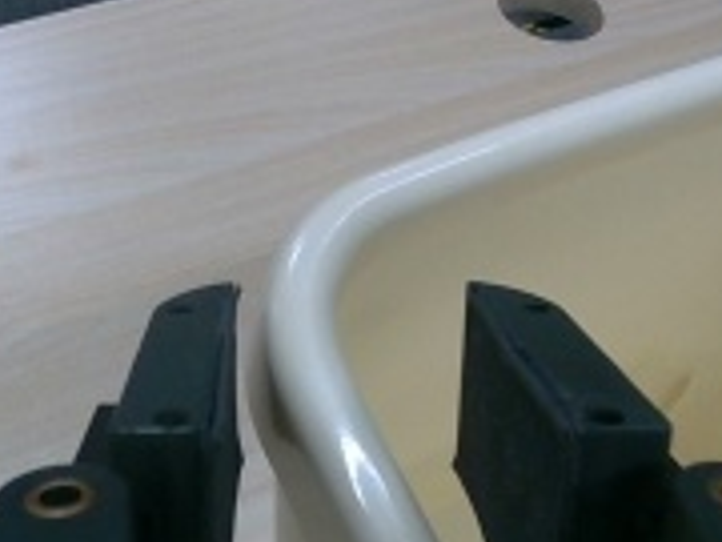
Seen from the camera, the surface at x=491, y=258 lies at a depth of 14.7 cm.
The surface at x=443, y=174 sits 12.0 cm from the camera.
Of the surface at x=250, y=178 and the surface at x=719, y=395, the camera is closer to the surface at x=719, y=395.
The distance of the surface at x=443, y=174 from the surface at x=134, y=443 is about 6.2 cm.
